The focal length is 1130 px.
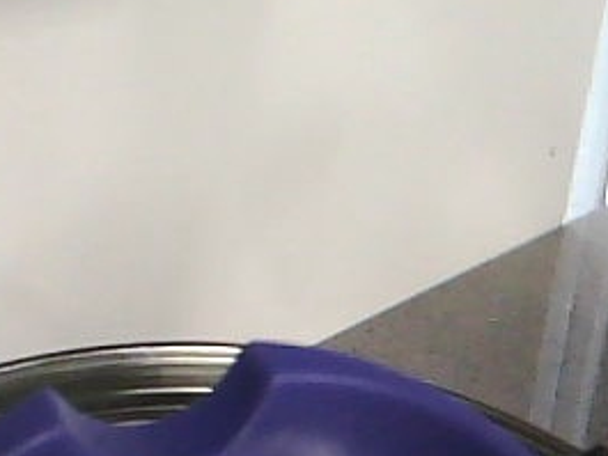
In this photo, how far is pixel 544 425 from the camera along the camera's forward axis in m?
0.595

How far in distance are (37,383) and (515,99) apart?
0.540 metres

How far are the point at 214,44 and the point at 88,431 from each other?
0.423 meters

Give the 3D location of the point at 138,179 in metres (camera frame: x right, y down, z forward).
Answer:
(-0.074, -0.022, 0.502)

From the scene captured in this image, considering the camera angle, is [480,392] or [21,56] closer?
[21,56]

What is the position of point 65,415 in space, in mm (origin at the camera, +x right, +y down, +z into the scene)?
(-20, 16, 96)

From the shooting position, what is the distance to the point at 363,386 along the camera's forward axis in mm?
100

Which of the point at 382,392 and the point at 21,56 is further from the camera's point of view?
the point at 21,56

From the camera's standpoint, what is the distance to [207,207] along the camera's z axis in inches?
21.25

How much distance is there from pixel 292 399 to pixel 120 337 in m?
0.441

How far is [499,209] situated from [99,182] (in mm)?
328

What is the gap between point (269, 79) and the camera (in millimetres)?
539

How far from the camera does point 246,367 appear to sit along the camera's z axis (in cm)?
10.4

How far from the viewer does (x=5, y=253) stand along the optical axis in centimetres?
46.4

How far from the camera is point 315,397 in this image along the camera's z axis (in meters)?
0.099

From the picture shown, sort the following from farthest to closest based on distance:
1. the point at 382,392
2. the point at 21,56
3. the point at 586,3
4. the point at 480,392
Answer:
the point at 586,3 > the point at 480,392 > the point at 21,56 > the point at 382,392

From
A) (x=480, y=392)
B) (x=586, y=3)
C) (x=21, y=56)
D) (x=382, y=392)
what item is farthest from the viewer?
(x=586, y=3)

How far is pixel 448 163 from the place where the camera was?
673mm

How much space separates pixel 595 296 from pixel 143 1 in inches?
14.89

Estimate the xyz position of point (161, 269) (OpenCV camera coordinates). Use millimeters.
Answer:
(-67, 20, 533)

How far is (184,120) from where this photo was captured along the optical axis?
50.9 cm

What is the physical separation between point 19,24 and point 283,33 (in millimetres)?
146
